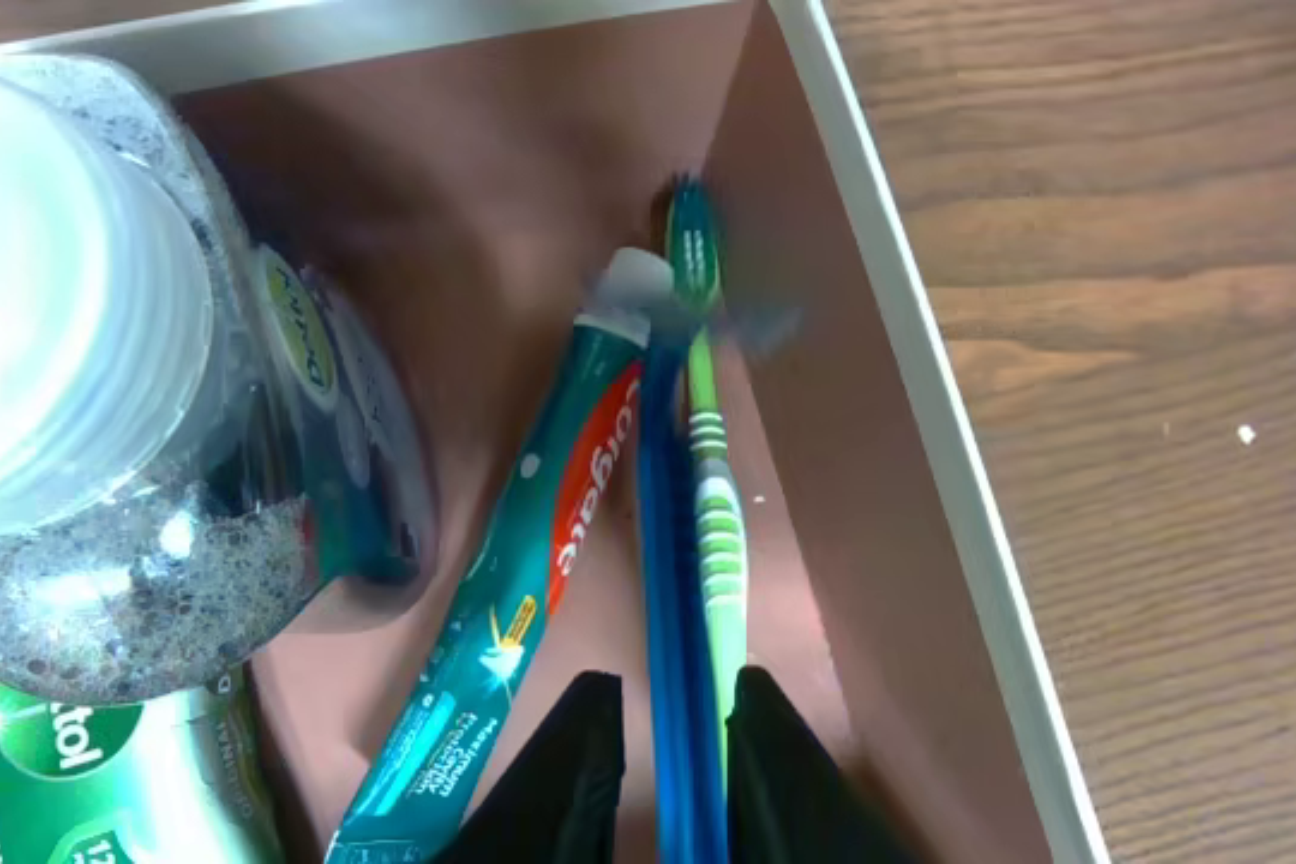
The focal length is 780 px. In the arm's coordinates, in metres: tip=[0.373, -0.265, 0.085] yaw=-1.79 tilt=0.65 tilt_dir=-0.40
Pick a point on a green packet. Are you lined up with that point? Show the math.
Green packet: pixel (49, 766)
Where the gripper would land if lowered straight down: (600, 645)
Gap right in the image ~ -0.102 m
Gap up in the image ~ -0.020 m
Image right, in the arm's axes = (cos(yaw), sin(yaw)) = (cos(-1.79), sin(-1.79)) = (-0.217, -0.976)
Image up, in the arm's axes = (-sin(yaw), cos(yaw)) = (0.976, -0.217)
Move = gap right * image right + gap up * image up = -0.102 * (-0.217, -0.976) + (-0.020) * (0.976, -0.217) = (0.003, 0.104) m
New position = tip + move = (0.373, -0.265) + (0.003, 0.104) = (0.376, -0.161) m
Length of the move = sqrt(0.003**2 + 0.104**2) = 0.104 m
Lined up (within 0.02 m)? 0.104 >= 0.02, so no
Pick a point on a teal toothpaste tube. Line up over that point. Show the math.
Teal toothpaste tube: pixel (536, 589)
Where the gripper would land if lowered straight down: (600, 645)
Gap right in the image ~ -0.015 m
Gap up in the image ~ 0.013 m
Image right, in the arm's axes = (cos(yaw), sin(yaw)) = (cos(-1.79), sin(-1.79)) = (-0.217, -0.976)
Image up, in the arm's axes = (-sin(yaw), cos(yaw)) = (0.976, -0.217)
Move = gap right * image right + gap up * image up = -0.015 * (-0.217, -0.976) + 0.013 * (0.976, -0.217) = (0.016, 0.012) m
New position = tip + move = (0.373, -0.265) + (0.016, 0.012) = (0.389, -0.253) m
Length of the move = sqrt(0.016**2 + 0.012**2) = 0.02000 m
Lined up before moving (within 0.02 m)? 0.02000 >= 0.02, so no
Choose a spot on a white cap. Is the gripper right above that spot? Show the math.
White cap: pixel (27, 313)
Where the gripper would land if lowered straight down: (600, 645)
Gap right in the image ~ -0.055 m
Gap up in the image ~ 0.036 m
Image right, in the arm's axes = (cos(yaw), sin(yaw)) = (cos(-1.79), sin(-1.79)) = (-0.217, -0.976)
Image up, in the arm's axes = (-sin(yaw), cos(yaw)) = (0.976, -0.217)
Move = gap right * image right + gap up * image up = -0.055 * (-0.217, -0.976) + 0.036 * (0.976, -0.217) = (0.047, 0.046) m
New position = tip + move = (0.373, -0.265) + (0.047, 0.046) = (0.420, -0.219) m
Length of the move = sqrt(0.047**2 + 0.046**2) = 0.066 m
Lined up (within 0.02 m)? 0.066 >= 0.02, so no
